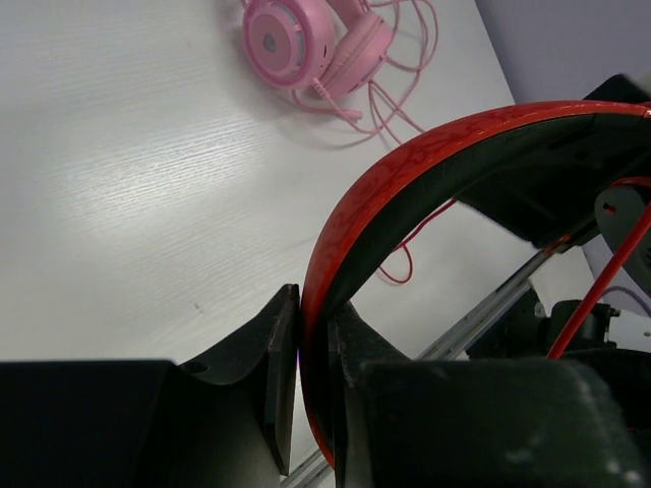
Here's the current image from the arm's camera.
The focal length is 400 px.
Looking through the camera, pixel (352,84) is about 43.8 centimeters away.
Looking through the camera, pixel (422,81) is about 59.9 centimeters away.
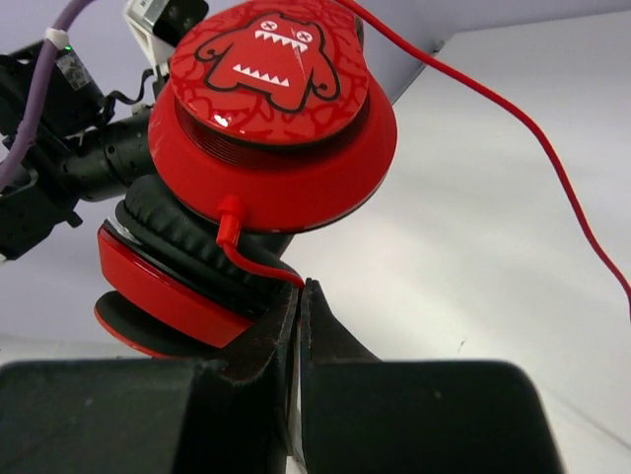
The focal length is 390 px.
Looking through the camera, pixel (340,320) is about 52.3 centimeters away.
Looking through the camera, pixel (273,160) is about 13.0 centimeters away.
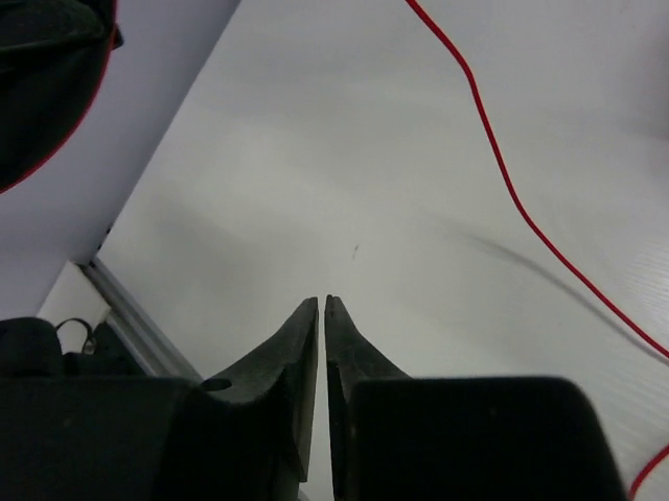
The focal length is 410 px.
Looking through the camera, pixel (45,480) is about 2.9 centimeters away.
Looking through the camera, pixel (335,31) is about 47.7 centimeters away.
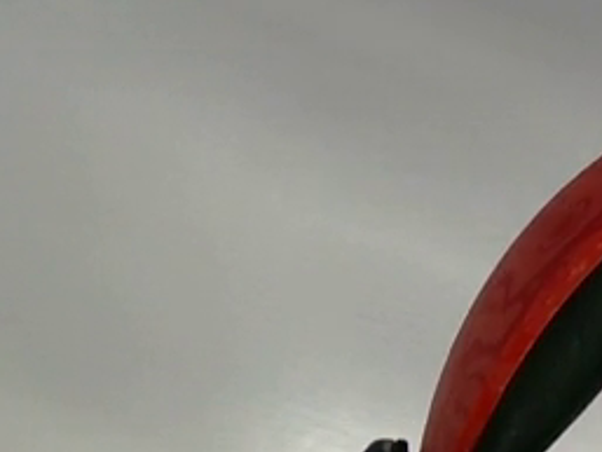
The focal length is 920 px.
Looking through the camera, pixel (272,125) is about 42.6 centimeters away.
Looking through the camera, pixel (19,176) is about 39.2 centimeters away.
